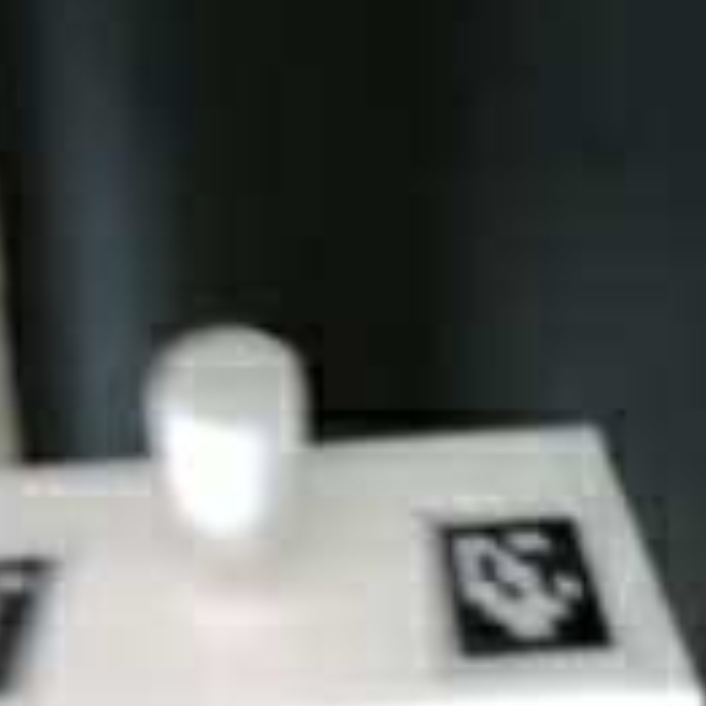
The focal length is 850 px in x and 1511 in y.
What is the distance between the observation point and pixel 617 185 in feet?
0.562

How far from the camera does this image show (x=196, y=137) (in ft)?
0.553

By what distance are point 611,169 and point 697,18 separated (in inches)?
0.87

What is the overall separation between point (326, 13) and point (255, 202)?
26 mm

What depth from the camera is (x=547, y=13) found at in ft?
0.536

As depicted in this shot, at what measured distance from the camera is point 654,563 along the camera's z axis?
19.2cm

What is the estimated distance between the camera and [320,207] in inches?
6.77

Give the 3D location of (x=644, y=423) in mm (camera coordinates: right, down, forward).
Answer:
(63, 9, 184)

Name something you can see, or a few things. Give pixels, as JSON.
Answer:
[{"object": "round white knob", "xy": [234, 428]}]

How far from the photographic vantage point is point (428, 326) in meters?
0.178

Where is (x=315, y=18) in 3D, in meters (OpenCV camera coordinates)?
(-0.007, -0.036, 0.163)

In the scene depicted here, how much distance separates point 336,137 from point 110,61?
44 millimetres

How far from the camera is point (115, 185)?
0.171 metres

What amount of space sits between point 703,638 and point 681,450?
0.030 metres

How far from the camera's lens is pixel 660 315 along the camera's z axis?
17.8cm
